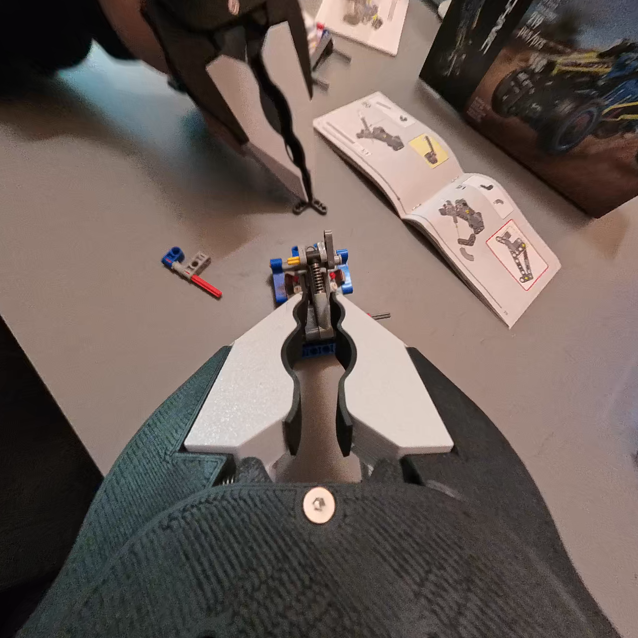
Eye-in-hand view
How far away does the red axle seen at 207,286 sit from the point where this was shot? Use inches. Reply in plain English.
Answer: The red axle seen at 207,286 sits 7.4 inches from the camera.
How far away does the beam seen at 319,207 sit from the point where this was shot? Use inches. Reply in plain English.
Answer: The beam seen at 319,207 sits 9.2 inches from the camera.
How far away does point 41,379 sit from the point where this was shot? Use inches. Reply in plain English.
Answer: Point 41,379 sits 6.3 inches from the camera.
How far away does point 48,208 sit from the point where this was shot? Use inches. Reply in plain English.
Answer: Point 48,208 sits 7.6 inches from the camera.
